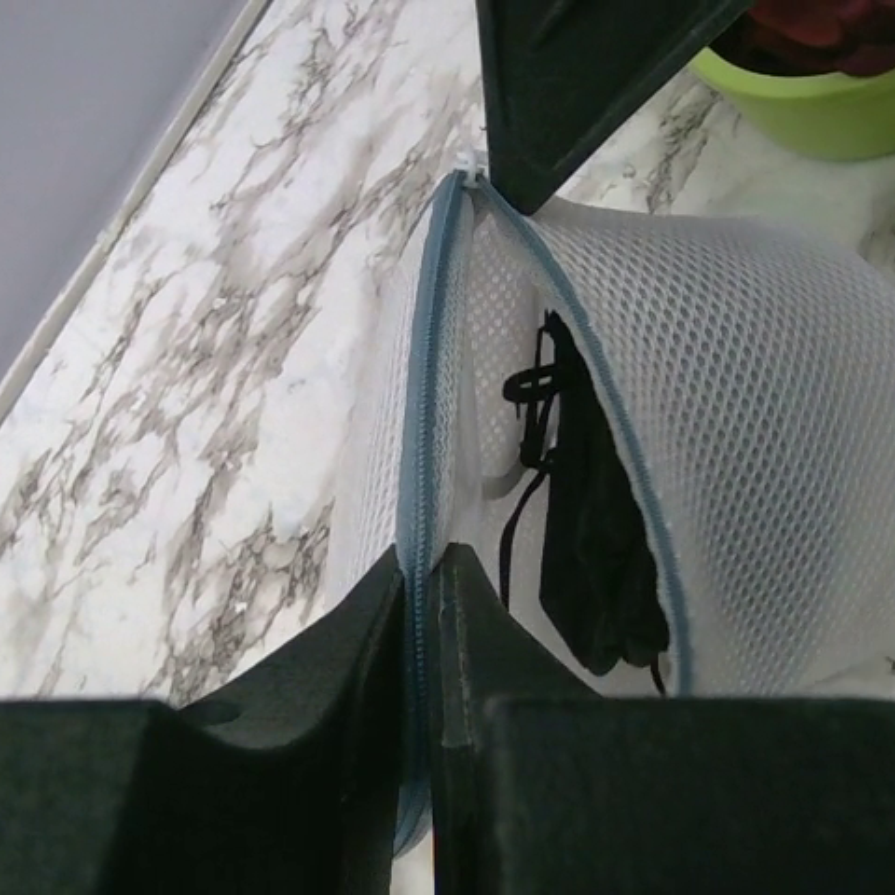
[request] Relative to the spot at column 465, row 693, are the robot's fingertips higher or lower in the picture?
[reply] higher
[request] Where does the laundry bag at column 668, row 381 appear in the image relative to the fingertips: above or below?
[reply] above
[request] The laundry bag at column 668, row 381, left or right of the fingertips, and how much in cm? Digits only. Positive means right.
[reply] +5.0
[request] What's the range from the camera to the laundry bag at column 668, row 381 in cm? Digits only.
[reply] 16.9
